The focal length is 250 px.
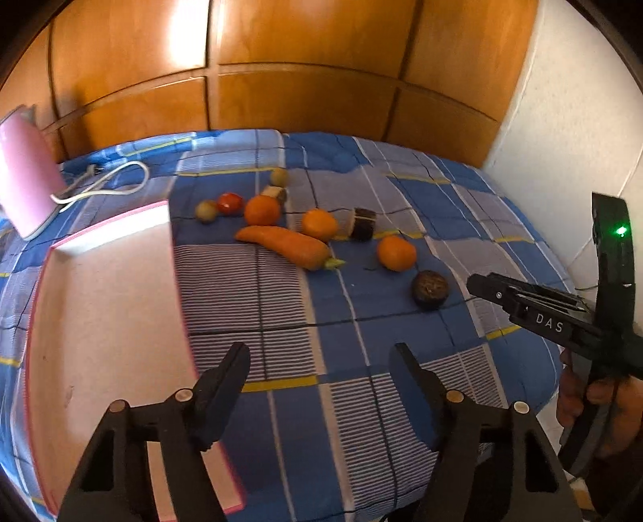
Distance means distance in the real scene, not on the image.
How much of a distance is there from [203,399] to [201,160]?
38.9 centimetres

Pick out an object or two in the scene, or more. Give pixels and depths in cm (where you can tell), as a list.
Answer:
- white cord (110, 192)
- pink-rimmed white tray (101, 305)
- wooden headboard (306, 100): 39.9 cm
- white wall (571, 141)
- tomato (230, 202): 26.8 cm
- carrot (287, 245): 23.4 cm

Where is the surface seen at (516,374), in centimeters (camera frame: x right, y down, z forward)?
(21.6, 10.4, 19.2)

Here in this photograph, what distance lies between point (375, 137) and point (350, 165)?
20.0 cm

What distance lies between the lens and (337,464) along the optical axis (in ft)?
0.445

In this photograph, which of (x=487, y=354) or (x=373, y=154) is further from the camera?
(x=373, y=154)

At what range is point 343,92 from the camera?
396 millimetres

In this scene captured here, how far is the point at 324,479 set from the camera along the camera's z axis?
12.8 cm

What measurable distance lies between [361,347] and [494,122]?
75.6 cm

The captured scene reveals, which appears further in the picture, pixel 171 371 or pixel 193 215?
pixel 193 215

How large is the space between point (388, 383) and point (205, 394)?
0.149 metres

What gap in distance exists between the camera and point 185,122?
36.3cm

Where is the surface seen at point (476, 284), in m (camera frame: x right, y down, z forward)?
(0.135, 0.005, 0.181)

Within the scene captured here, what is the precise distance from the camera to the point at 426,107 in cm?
43.8

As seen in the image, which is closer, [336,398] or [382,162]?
[336,398]

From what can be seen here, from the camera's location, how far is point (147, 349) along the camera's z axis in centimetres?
16.1

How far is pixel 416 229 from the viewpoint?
0.994ft

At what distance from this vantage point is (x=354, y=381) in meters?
0.177
